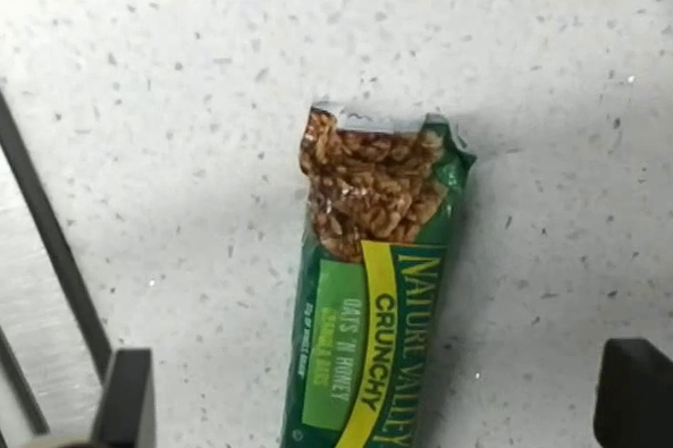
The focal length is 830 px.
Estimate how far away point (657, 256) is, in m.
0.247
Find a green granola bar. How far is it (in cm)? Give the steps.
Pixel: (387, 171)
Edges: (295, 304), (435, 319)
Size in pixels = √((435 − 295)² + (319 − 304)²) = 141 px
Real size ≈ 4.0 cm
Depth = focal length × real size / size in pixels = 830 × 4.0 / 141 = 23.5 cm
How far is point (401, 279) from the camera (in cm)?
23.1
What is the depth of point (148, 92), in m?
0.247
